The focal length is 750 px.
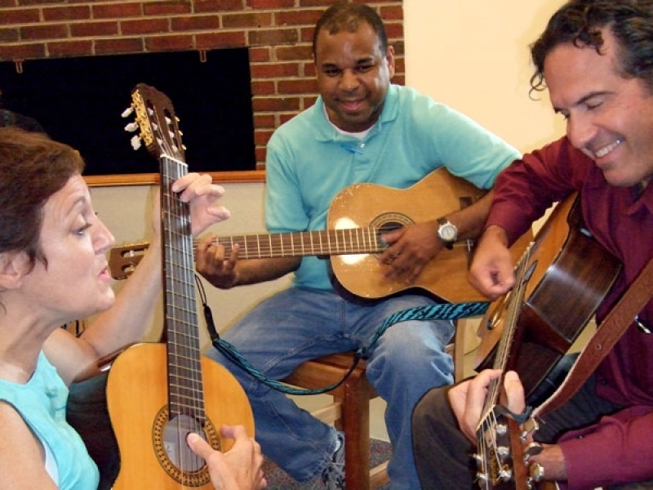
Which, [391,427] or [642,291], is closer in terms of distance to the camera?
[642,291]

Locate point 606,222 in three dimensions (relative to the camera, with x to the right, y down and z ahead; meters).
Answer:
(0.53, -0.04, 1.42)

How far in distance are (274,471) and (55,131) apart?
69.0 inches

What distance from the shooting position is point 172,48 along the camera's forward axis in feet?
10.1

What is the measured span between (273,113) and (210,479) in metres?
2.00

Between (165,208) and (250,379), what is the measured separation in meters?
0.64

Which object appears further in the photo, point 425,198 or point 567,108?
point 425,198

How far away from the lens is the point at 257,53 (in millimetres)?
3068

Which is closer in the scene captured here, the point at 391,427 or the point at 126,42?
the point at 391,427

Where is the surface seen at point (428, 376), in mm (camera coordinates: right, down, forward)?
(235, 302, 1725)

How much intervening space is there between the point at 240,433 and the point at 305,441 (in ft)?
2.07

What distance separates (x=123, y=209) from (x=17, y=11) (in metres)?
0.93

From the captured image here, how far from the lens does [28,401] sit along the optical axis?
1.12 meters

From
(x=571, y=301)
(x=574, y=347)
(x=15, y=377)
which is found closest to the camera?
(x=15, y=377)

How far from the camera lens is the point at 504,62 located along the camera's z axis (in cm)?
303

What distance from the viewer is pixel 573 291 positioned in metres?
1.38

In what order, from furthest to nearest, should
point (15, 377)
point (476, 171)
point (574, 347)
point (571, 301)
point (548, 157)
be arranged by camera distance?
point (574, 347)
point (476, 171)
point (548, 157)
point (571, 301)
point (15, 377)

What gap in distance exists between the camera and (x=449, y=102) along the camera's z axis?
10.1ft

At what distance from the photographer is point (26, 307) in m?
1.16

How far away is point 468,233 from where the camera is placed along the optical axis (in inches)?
79.4

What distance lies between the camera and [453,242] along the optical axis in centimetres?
203

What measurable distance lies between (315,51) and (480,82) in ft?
3.64

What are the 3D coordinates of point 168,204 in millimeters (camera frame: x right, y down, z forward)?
(-313, -80, 1479)
